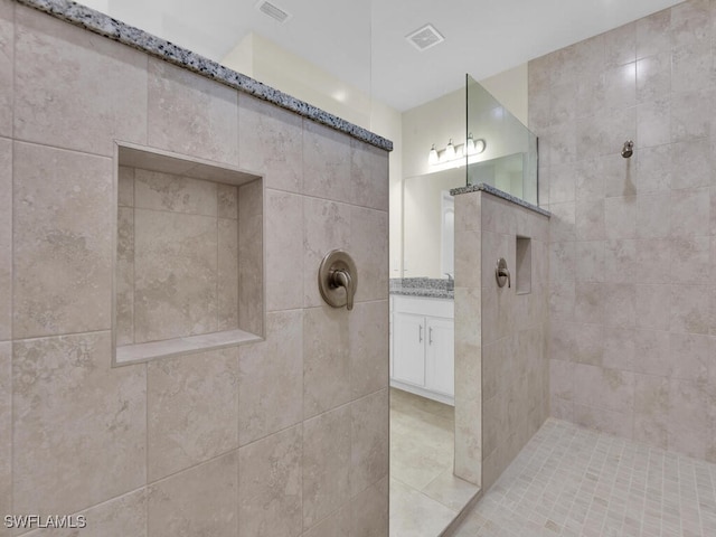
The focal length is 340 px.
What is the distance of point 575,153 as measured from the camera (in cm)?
250

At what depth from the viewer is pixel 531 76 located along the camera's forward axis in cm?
271

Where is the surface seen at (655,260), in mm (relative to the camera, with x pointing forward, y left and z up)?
(2211, -1907, 54)

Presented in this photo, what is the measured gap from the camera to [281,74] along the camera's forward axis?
3.53 ft

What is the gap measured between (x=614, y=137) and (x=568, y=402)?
74.7 inches

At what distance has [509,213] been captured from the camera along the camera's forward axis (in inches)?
79.2

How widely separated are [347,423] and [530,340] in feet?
5.55

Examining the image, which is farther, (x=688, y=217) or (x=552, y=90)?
(x=552, y=90)

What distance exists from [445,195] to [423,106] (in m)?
0.96

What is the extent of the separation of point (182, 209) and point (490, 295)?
1497 mm

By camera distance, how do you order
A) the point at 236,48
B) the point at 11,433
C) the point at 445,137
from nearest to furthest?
the point at 11,433 < the point at 236,48 < the point at 445,137

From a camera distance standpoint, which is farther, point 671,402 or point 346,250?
point 671,402

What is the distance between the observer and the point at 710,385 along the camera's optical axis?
80.2 inches

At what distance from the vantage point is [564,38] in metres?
2.45

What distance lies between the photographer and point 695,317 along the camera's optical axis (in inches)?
82.0

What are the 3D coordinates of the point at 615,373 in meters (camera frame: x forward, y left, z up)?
(2.36, -1.76, -0.72)

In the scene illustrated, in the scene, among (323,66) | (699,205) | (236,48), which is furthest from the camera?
(699,205)

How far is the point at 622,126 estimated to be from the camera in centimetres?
232

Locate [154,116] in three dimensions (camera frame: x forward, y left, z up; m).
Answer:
(0.68, 0.40, 0.30)

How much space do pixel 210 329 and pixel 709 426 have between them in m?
2.82

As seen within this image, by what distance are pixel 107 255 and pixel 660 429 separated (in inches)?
119

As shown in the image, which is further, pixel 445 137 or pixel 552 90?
pixel 445 137

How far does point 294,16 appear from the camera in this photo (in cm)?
133
